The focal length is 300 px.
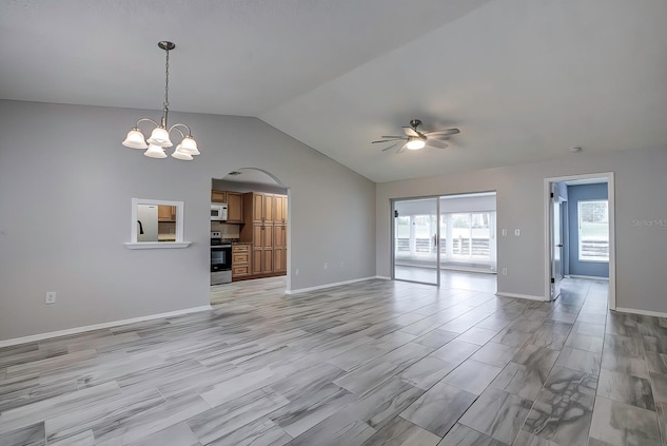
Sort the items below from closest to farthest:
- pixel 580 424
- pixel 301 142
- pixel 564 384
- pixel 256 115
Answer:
pixel 580 424 → pixel 564 384 → pixel 256 115 → pixel 301 142

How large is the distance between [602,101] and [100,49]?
5.39 m

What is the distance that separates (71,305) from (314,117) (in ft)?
14.2

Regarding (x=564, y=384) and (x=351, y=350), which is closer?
(x=564, y=384)

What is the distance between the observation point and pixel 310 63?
11.5 feet

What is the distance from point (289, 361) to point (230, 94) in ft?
11.2

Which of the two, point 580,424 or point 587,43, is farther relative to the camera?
point 587,43

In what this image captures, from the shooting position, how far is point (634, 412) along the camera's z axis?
2.13 metres

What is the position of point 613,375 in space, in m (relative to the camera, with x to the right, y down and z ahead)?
(2.44, 1.33, 2.66)

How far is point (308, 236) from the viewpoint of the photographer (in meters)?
6.32

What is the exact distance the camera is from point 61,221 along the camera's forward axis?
372cm

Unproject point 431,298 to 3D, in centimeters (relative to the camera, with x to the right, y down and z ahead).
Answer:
(177, 137, 552)

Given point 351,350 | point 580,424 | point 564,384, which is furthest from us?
point 351,350

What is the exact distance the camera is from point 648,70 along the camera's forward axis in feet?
10.2

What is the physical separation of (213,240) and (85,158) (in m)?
4.05

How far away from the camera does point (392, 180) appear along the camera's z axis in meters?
7.55

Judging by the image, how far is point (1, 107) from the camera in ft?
11.2

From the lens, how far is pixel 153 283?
4.36 m

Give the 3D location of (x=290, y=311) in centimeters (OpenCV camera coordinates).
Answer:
(-68, 138, 476)

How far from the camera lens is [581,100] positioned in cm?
371

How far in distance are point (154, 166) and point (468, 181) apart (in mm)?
5708

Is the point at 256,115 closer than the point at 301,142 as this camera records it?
Yes

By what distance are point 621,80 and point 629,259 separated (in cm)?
289
